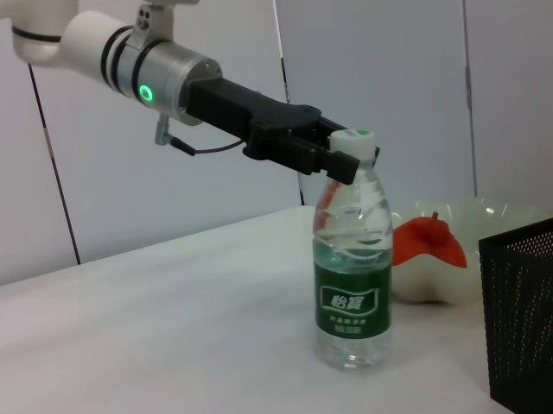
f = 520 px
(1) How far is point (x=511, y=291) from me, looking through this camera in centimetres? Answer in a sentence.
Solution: The distance from the camera to point (x=511, y=291) is 30.6 centimeters.
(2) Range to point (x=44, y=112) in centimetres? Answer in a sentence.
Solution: From the look of it, point (x=44, y=112) is 78.6 centimeters from the camera.
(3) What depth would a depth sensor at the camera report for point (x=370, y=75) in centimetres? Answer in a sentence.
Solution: The distance from the camera to point (x=370, y=75) comes out to 73.3 centimeters.
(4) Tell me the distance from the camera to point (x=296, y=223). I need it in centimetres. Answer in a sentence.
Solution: The camera sees point (x=296, y=223) at a depth of 85.6 centimeters.
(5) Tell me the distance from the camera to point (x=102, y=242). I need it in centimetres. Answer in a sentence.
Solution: The distance from the camera to point (x=102, y=242) comes out to 84.6 centimeters.
